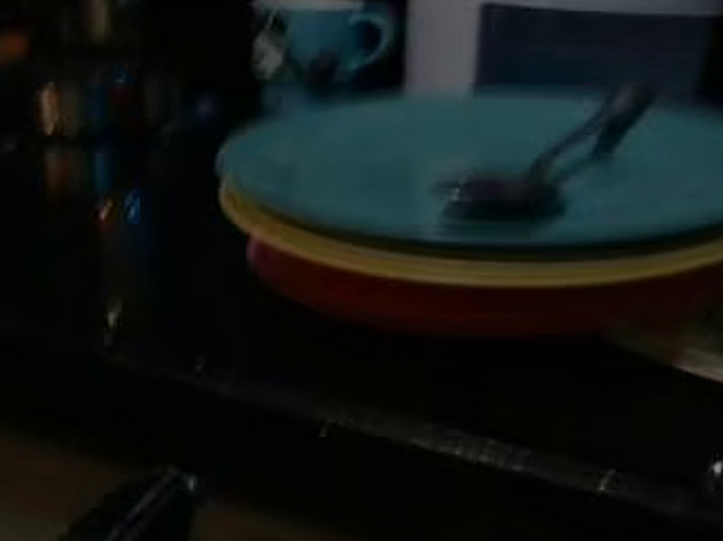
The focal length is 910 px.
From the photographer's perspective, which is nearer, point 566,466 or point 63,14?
point 566,466

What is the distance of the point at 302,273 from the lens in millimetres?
321

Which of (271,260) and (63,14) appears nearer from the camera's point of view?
(271,260)

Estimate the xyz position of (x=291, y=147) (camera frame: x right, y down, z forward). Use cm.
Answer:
(-3.0, -5.4, 40.2)

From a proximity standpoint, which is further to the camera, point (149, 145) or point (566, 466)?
point (149, 145)

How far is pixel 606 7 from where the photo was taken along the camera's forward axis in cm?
55.1

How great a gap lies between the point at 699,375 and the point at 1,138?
0.47 meters

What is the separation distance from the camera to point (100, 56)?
2.202ft

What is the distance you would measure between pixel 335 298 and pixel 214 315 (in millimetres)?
54

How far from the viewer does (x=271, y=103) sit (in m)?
0.70

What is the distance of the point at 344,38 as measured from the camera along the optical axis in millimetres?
684

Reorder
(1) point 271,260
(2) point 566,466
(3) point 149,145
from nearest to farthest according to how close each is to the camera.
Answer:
(2) point 566,466, (1) point 271,260, (3) point 149,145

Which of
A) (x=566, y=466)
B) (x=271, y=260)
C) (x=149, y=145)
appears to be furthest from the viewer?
(x=149, y=145)

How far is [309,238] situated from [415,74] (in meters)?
0.36

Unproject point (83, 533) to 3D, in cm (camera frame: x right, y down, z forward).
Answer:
(-2.7, 2.6, 8.8)

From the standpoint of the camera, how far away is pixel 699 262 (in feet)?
0.90

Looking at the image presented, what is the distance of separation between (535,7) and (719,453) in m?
0.37

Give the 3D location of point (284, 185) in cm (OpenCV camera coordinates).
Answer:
(-3.0, -3.3, 35.7)

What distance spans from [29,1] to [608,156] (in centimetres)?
49.6

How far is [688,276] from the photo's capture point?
0.30 meters

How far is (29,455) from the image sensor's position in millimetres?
391

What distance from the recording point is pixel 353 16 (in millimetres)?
682

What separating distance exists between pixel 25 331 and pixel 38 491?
100mm
